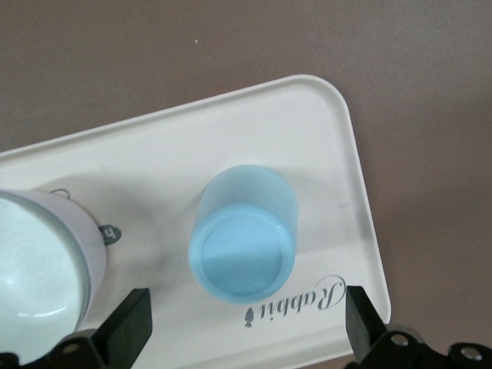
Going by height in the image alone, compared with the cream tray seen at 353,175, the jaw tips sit lower.
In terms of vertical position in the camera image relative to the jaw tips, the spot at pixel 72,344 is further down.
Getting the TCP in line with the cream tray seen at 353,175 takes 72 mm to the right and 50 mm up.
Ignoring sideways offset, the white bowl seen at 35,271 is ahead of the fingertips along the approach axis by 70 mm.
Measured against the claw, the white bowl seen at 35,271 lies left.
